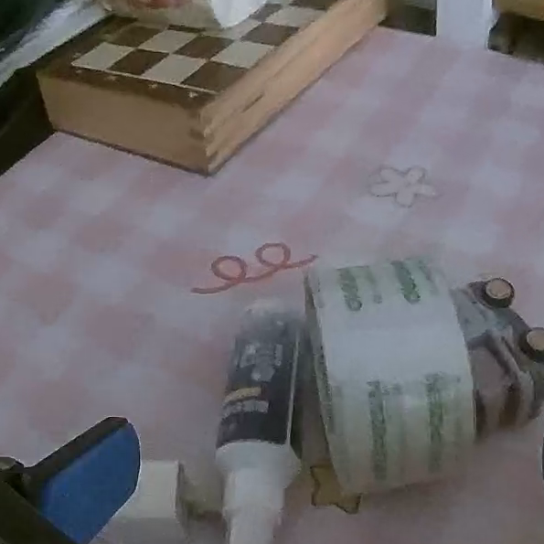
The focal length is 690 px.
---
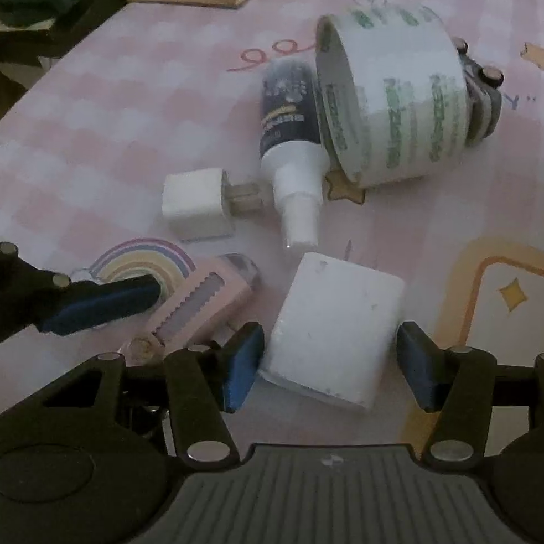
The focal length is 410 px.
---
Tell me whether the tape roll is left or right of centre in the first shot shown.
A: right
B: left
A

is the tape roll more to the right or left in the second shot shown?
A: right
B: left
A

